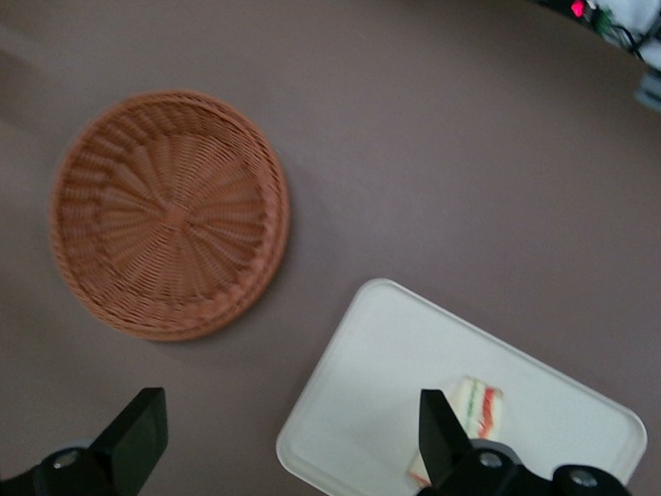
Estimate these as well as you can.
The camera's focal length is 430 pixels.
Query: Give me the range from the camera to the point at (101, 81).
Result: Estimated at 575 millimeters.
Query: Is the camera more than 1100 millimeters away from the point at (497, 292)?
Result: no
Query: Find the real distance, not the image one, between the point at (328, 282) and the point at (573, 448).
Result: approx 352 millimeters
Query: Please tell me the depth of the point at (502, 315) as seen from the camera.
Result: It's 522 millimeters away.
